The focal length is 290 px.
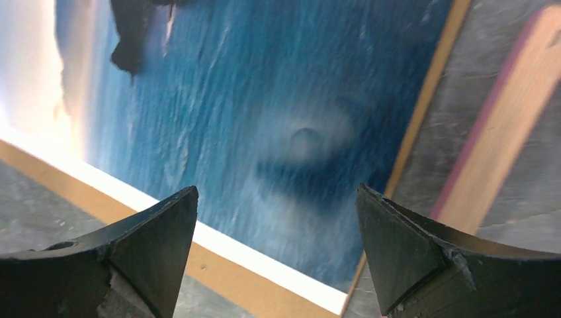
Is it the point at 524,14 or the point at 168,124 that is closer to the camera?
the point at 524,14

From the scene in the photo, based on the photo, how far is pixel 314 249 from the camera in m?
0.174

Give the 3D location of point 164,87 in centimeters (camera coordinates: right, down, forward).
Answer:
(-8.2, -5.2, 20.3)

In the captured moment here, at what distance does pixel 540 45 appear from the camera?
11.9 cm

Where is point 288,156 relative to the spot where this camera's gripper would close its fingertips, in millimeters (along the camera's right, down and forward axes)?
(7, -19, 23)

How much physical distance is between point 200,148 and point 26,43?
21.4 cm

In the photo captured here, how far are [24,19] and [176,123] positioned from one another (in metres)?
0.195

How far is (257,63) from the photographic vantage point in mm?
172

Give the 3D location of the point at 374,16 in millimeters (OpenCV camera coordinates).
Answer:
(48, -72, 143)

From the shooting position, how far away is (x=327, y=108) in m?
0.159

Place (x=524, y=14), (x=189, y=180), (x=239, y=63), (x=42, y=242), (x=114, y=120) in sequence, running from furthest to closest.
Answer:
(x=42, y=242)
(x=114, y=120)
(x=189, y=180)
(x=239, y=63)
(x=524, y=14)

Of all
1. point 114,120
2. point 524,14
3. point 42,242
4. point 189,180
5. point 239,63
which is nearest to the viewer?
point 524,14

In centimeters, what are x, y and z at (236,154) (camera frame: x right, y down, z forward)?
(-2.8, -0.4, 18.7)

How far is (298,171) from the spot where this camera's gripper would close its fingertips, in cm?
2.7

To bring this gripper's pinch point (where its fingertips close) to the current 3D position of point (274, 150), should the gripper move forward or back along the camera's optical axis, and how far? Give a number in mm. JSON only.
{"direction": "forward", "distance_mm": 26}

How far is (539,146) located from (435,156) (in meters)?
0.041

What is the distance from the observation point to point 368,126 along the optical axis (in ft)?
0.497

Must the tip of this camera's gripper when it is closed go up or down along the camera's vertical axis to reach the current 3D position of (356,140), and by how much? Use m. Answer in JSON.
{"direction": "up", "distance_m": 0.027}

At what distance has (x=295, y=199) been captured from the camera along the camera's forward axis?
175 mm

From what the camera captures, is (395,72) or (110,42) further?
(110,42)

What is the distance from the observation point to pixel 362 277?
0.548 ft

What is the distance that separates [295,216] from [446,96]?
0.341ft

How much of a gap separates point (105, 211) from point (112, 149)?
5.9 centimetres

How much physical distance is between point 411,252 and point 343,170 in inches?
3.03

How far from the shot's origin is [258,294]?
197mm

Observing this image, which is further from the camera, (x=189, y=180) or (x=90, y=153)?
(x=90, y=153)

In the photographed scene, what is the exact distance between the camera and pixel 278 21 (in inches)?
6.41
